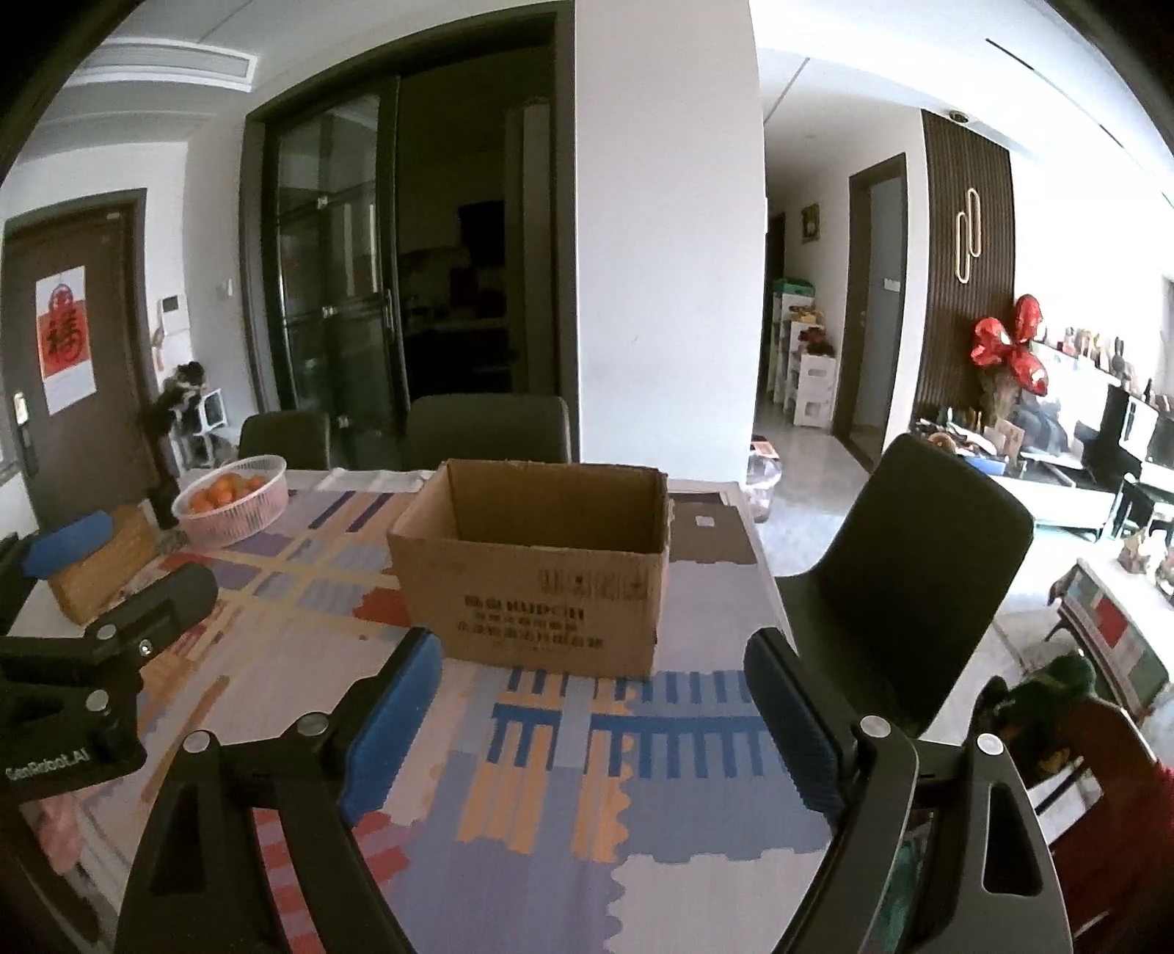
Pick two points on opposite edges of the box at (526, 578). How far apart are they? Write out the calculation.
Physical span ~ 20.3 cm
Opposite edges: (523, 666), (531, 463)
Apparent span = sqrt((531 - 523)**2 + (666 - 463)**2) = 203 px
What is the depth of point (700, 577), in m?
0.538
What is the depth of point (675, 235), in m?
1.212
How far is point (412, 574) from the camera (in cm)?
36.5
